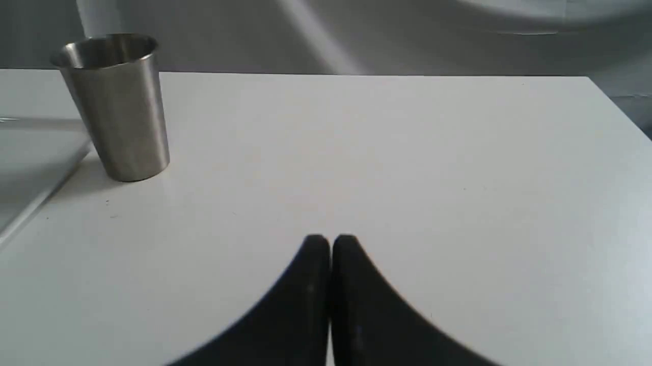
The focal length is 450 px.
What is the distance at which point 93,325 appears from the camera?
30.9 centimetres

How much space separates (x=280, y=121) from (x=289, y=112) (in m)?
0.028

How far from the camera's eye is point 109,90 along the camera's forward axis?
0.391m

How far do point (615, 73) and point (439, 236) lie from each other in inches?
49.99

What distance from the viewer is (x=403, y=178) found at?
0.467m

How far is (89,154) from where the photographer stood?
491 mm

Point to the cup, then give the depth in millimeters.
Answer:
[117,107], 402 millimeters

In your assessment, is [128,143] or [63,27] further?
[63,27]

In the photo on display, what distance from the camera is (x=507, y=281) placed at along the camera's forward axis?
35.0 cm

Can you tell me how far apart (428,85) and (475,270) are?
0.369m

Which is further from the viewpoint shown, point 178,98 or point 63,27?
point 63,27

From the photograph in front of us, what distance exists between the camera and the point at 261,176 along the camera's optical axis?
0.463m

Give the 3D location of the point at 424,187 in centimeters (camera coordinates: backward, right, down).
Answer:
(-45.3, 9.7, 1.5)

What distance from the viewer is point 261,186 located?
44.8cm

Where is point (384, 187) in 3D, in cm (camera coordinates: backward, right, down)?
(-45.2, 5.7, 1.5)

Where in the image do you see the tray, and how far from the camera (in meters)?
(31, 173), 0.458 meters

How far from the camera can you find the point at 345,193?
0.442m

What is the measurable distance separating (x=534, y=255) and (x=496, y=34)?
102.8 cm

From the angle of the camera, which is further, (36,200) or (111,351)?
(36,200)
